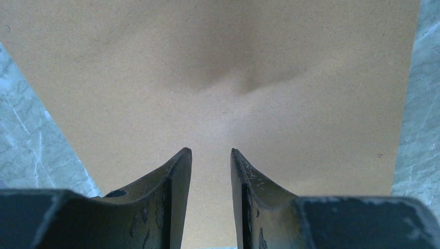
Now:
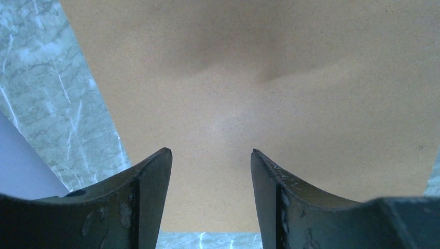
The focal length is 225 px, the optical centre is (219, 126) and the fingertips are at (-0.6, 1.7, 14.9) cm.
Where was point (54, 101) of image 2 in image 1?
[13, 134]
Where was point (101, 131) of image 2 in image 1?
[65, 159]
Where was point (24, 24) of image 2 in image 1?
out of view
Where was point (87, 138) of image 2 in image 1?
[53, 167]
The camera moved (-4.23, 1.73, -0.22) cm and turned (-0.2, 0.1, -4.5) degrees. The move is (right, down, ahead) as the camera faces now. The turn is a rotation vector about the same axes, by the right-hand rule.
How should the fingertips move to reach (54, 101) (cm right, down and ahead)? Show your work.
In image 1: (13, 134)
Lens distortion: small
With the camera's turn undone = (13, 134) rotated by (0.2, -0.1, 4.5) degrees = (12, 117)
Disparity in x = 12 - 54 = -42 px
Pixels from centre = 12 - 219 = -207 px
Depth = (focal length * move right - pixels from centre * move ahead) / disparity = (225 * (-4.23) - (-207) * (-0.22)) / (-42) = (-951.75 - 45.54) / (-42) = -997.29 / (-42) = 23.7 cm
Right of the camera ≈ -17.6 cm
Down from the camera ≈ -2.6 cm
Offset = (right, down, depth) - fingertips = (-17.6, -2.6, 23.7) - (-0.6, 1.7, 14.9) = (-17.0, -4.3, 8.8) cm
If I closed now, would that point be between the fingertips? no
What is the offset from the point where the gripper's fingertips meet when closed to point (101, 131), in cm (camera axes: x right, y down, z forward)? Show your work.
In image 1: (65, 159)
Lens distortion: small
With the camera's turn undone = (65, 159) rotated by (0.2, -0.1, 4.5) degrees = (62, 146)
Disparity in x = 62 - 101 = -39 px
Pixels from centre = 62 - 219 = -157 px
Depth = (focal length * move right - pixels from centre * move ahead) / disparity = (225 * (-4.23) - (-157) * (-0.22)) / (-39) = (-951.75 - 34.54) / (-39) = -986.29 / (-39) = 25.3 cm
Right of the camera = (x - centre x) * depth / focal length = (101 - 219) * 25.3 / 225 = -13.3 cm
Down from the camera = (y - centre y) * depth / focal length = (131 - 126) * 25.3 / 225 = 0.6 cm
Offset = (right, down, depth) - fingertips = (-13.3, 0.6, 25.3) - (-0.6, 1.7, 14.9) = (-12.7, -1.1, 10.4) cm
If I closed now, would that point be between the fingertips? no
